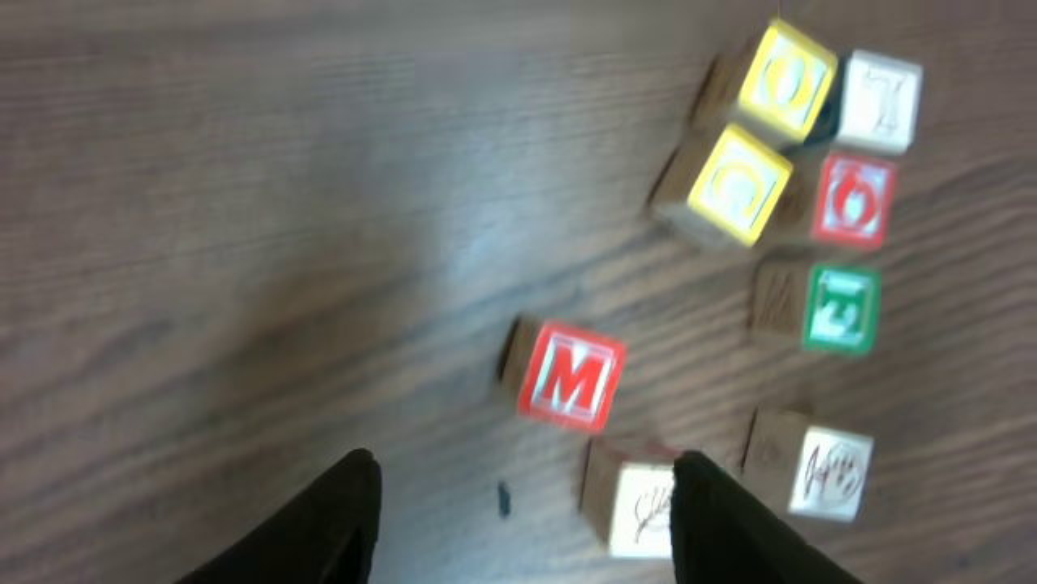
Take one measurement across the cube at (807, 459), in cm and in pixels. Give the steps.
True span ≈ 3.4 cm
Opposite edges: (795, 515), (815, 423)
Span in the image = sqrt((815 - 795)^2 + (515 - 423)^2) = 94 px
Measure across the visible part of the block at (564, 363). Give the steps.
True span ≈ 3.1 cm
Opposite edges: (547, 421), (576, 326)
Span in the image = sqrt((576 - 547)^2 + (421 - 326)^2) = 99 px
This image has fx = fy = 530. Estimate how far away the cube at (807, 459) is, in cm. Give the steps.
Distance from the camera = focal length * true span / span in the image = 530 * 3.4 / 94 = 19.2 cm
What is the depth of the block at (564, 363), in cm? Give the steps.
Distance from the camera = focal length * true span / span in the image = 530 * 3.1 / 99 = 16.6 cm
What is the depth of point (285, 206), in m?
0.177
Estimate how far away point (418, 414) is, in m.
0.190
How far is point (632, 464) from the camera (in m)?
0.176
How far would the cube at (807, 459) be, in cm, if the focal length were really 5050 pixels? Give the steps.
Distance from the camera = focal length * true span / span in the image = 5050 * 3.4 / 94 = 182.7 cm
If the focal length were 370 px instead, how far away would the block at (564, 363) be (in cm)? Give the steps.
Distance from the camera = focal length * true span / span in the image = 370 * 3.1 / 99 = 11.6 cm
